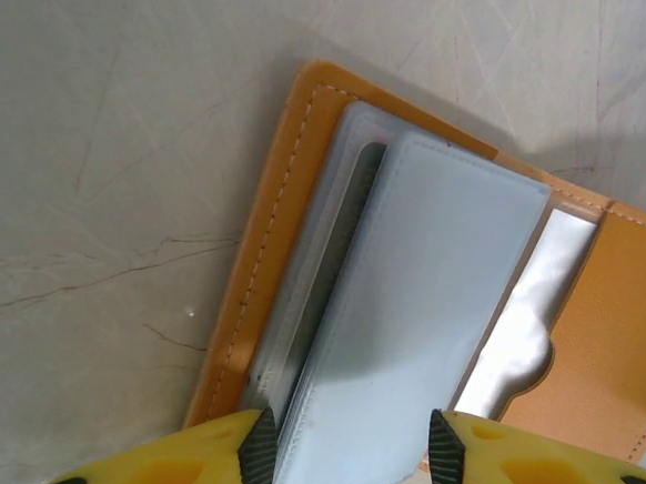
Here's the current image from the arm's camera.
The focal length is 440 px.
**Verify: TCP axis passes within 1.2 centimetres of the grey-blue pocket sleeves at pixel <433, 311>. Yes or no?**
no

**Estimate depth: the dark strip at pixel <345, 217>.**
8.7 centimetres

**how do i move the hand so it points straight at the dark strip at pixel <345, 217>, left/right and up/down**
0.1 centimetres left; 4.3 centimetres up

